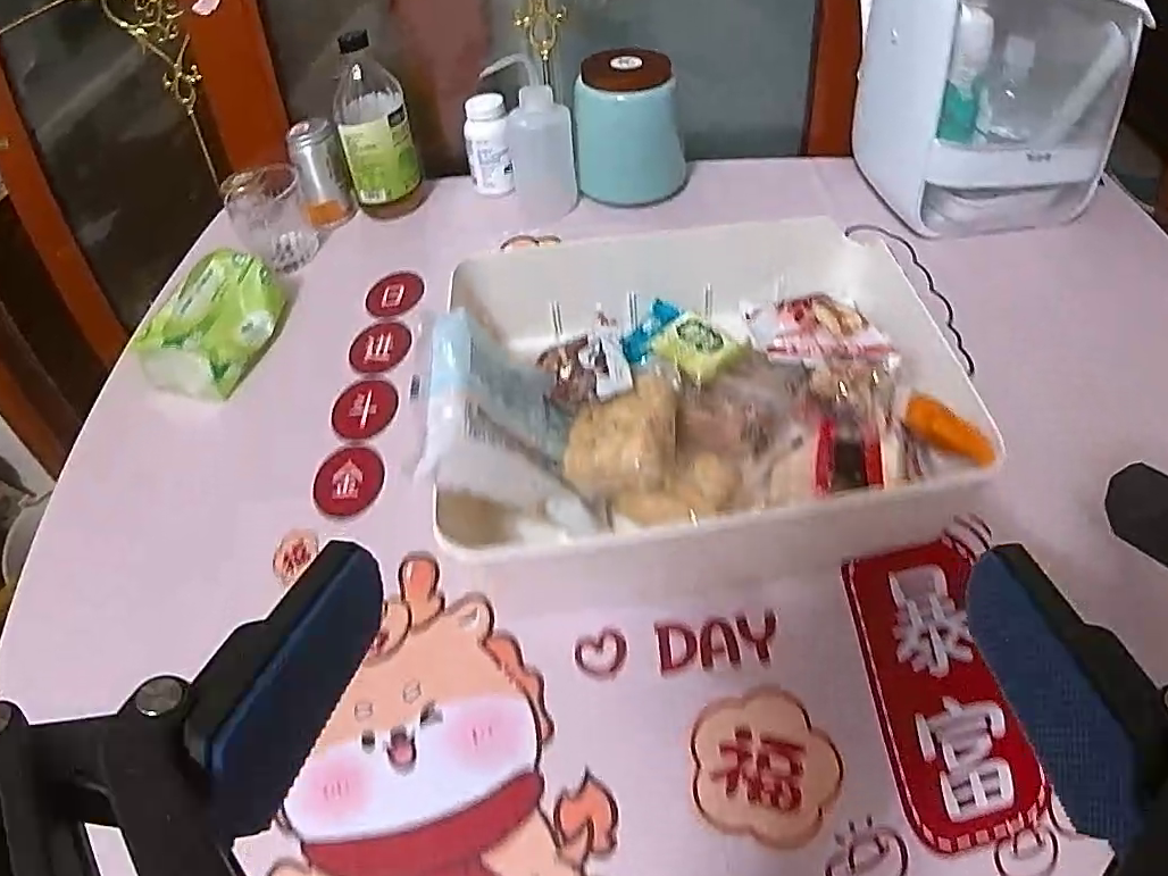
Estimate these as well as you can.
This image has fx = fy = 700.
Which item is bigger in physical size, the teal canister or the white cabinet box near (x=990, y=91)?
the white cabinet box
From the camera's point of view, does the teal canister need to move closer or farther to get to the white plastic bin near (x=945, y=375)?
closer
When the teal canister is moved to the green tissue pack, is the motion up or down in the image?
down
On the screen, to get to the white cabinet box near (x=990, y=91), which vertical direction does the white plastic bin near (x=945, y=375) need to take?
up
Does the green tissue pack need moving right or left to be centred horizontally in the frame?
right
